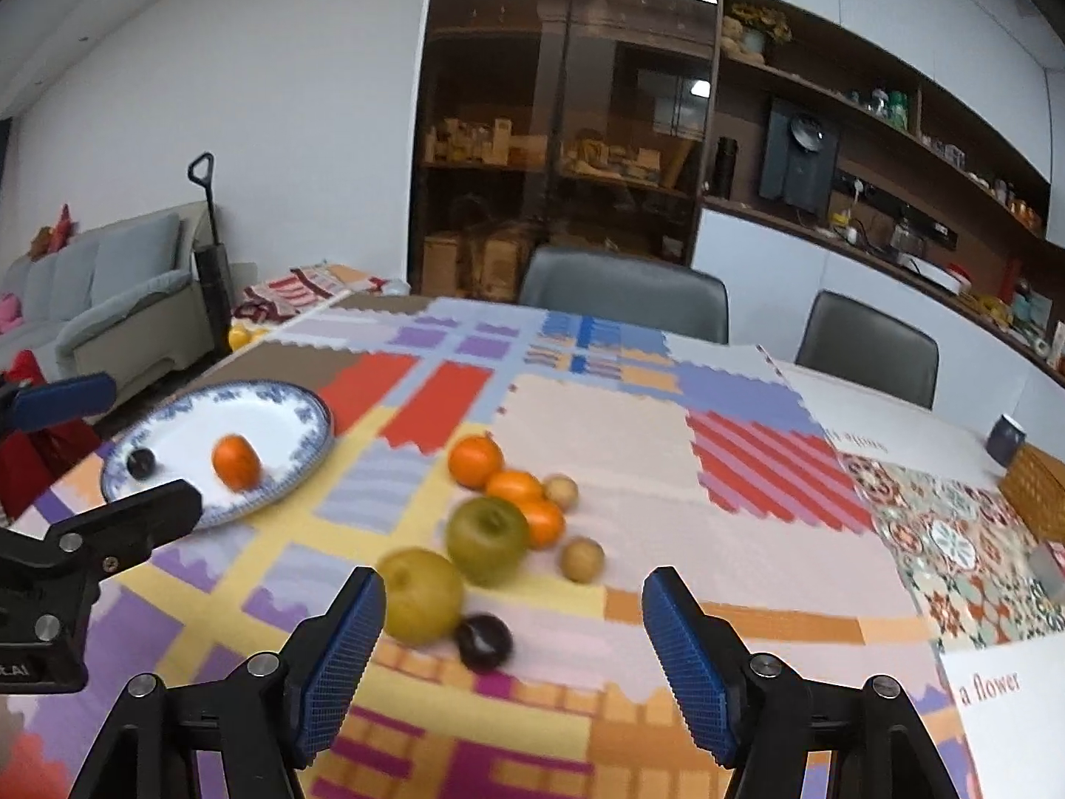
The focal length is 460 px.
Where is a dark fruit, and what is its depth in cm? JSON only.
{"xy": [484, 639], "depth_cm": 20.3}
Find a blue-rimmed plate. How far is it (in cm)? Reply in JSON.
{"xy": [287, 423], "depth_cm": 36.9}
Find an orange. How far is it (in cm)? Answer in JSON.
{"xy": [476, 456], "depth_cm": 31.7}
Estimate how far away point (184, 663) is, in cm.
17.9
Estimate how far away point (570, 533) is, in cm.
30.2
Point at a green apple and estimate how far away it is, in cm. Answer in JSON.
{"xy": [488, 529], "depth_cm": 24.0}
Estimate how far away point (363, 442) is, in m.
0.367
